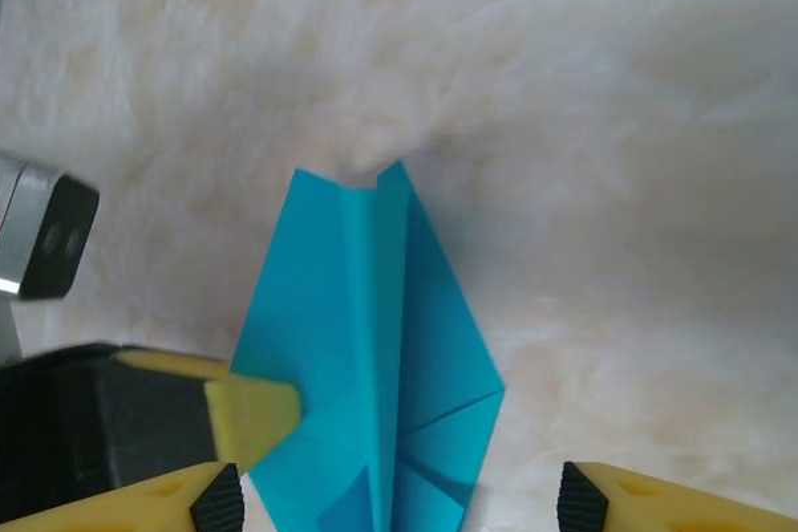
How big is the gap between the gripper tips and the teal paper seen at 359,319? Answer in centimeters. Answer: 9.8
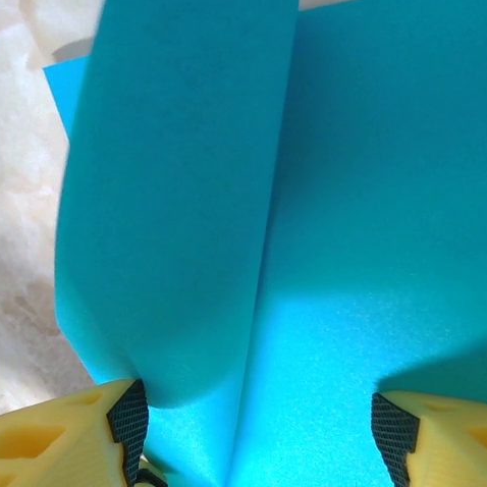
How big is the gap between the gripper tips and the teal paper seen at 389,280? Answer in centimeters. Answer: 4.1
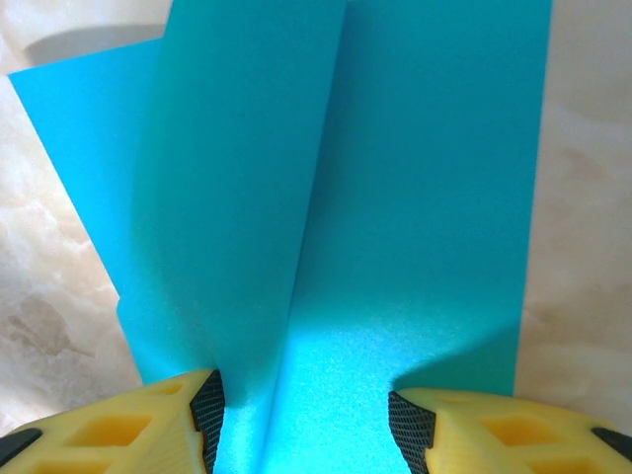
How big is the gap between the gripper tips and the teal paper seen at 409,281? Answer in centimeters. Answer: 4.1
